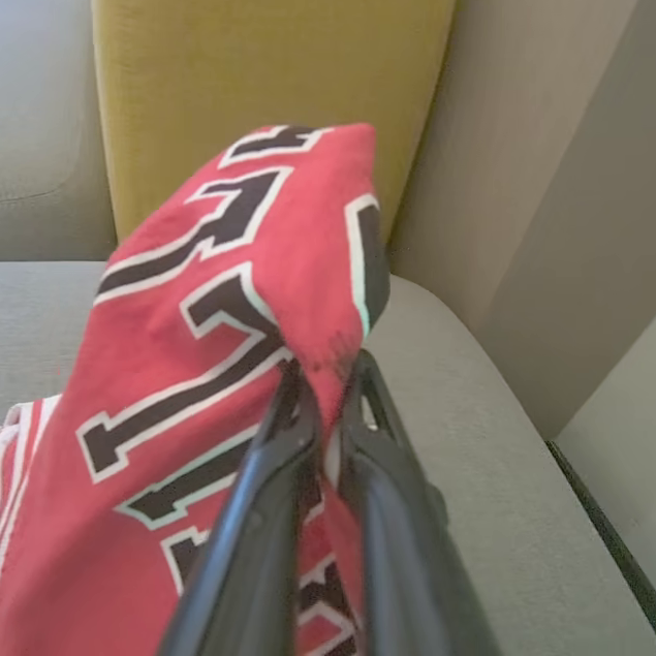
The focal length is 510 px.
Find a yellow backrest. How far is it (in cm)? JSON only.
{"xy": [276, 11], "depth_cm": 39.7}
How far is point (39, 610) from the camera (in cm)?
10.6
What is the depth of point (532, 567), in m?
0.28
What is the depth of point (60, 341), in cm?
31.8
